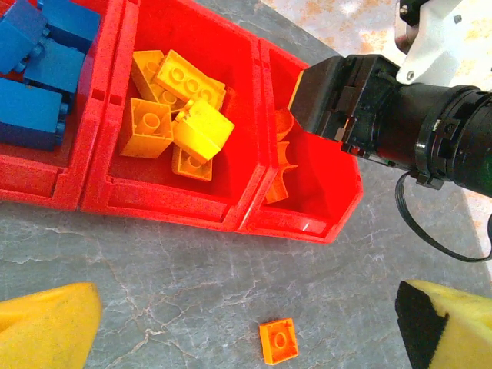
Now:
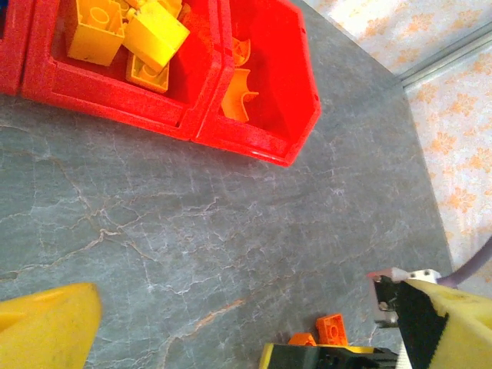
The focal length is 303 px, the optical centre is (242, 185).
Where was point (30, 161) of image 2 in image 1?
[84, 266]
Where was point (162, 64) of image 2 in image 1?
[207, 158]
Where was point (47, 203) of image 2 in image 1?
hidden
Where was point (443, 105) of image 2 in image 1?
hidden
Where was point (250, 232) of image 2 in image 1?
[289, 315]
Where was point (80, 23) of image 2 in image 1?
[134, 133]
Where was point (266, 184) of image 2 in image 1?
[304, 260]
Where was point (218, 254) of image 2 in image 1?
[257, 343]
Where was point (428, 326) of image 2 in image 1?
on the gripper
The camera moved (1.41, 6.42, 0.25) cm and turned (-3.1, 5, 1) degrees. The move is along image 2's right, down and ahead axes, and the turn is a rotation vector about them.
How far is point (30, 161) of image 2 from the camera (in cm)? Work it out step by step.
In image 1: (84, 266)
Lens distortion: small
Corrected for the turn = (84, 266) rotated by (3.1, -5, -1) degrees = (53, 255)
Disparity in y = 255 - 161 = 94 px
Pixels from centre = 255 - 185 = 70 px
Depth = (focal length * move down - pixels from centre * move ahead) / disparity = (303 * 6.42 - 70 * 0.25) / 94 = (1945.26 - 17.5) / 94 = 1927.76 / 94 = 20.5 cm
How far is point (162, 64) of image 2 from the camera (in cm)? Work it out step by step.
In image 1: (207, 158)
Lens distortion: small
Corrected for the turn = (207, 158) rotated by (3.1, -5, -1) degrees = (179, 142)
Disparity in y = 142 - 64 = 78 px
Pixels from centre = 142 - 185 = -43 px
Depth = (focal length * move down - pixels from centre * move ahead) / disparity = (303 * 6.42 - (-43) * 0.25) / 78 = (1945.26 - (-10.75)) / 78 = 1956.01 / 78 = 25.1 cm
